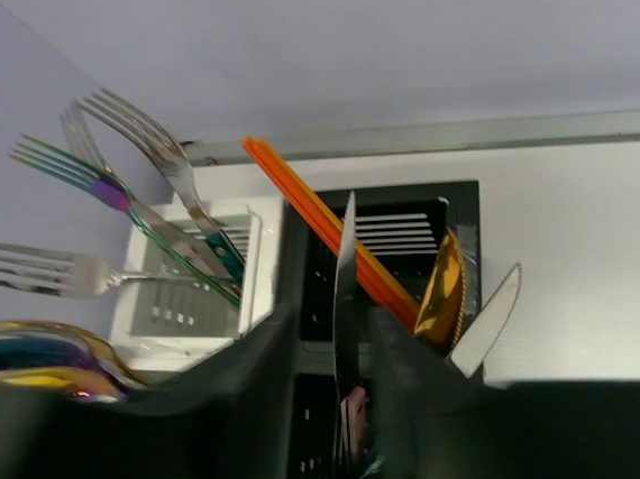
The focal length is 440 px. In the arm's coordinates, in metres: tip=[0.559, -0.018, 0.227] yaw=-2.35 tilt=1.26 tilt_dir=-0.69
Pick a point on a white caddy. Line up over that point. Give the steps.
White caddy: pixel (185, 309)
Going straight down, the gripper lands at: (411, 380)
Offset right in the picture: about -0.137 m
Offset up in the picture: about 0.039 m
Picture right, in the arm's axes = (cos(yaw), sin(yaw)) = (cos(-2.35), sin(-2.35)) = (-0.703, -0.711)
Picture up, in the arm's axes = (-sin(yaw), cos(yaw)) = (0.711, -0.703)
Move = offset right * picture right + offset up * picture up = -0.137 * (-0.703, -0.711) + 0.039 * (0.711, -0.703) = (0.124, 0.070) m
Goal = tip + move = (0.559, -0.018) + (0.124, 0.070) = (0.683, 0.052) m
Length of the move = sqrt(0.124^2 + 0.070^2) = 0.142 m
Lined up before the move (within 0.02 m)? 0.142 >= 0.02, so no
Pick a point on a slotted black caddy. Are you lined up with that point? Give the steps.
Slotted black caddy: pixel (464, 202)
Going straight down, the gripper lands at: (411, 380)
Offset right in the picture: about 0.048 m
Offset up in the picture: about 0.071 m
Picture right, in the arm's axes = (cos(yaw), sin(yaw)) = (cos(-2.35), sin(-2.35)) = (-0.703, -0.711)
Picture up, in the arm's axes = (-sin(yaw), cos(yaw)) = (0.711, -0.703)
Move = offset right * picture right + offset up * picture up = 0.048 * (-0.703, -0.711) + 0.071 * (0.711, -0.703) = (0.017, -0.084) m
Goal = tip + move = (0.559, -0.018) + (0.017, -0.084) = (0.576, -0.102) m
Length of the move = sqrt(0.017^2 + (-0.084)^2) = 0.086 m
Lined up (within 0.02 m)? 0.086 >= 0.02, so no
